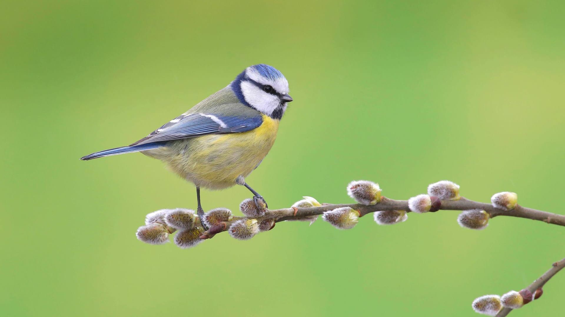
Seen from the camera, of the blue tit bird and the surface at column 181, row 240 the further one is the blue tit bird.
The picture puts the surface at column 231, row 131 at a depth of 337mm.
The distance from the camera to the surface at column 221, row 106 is 352mm.
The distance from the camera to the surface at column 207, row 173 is 325mm.
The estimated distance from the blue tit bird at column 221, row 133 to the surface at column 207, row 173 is 23mm.
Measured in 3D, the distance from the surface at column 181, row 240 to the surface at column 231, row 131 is 94mm.
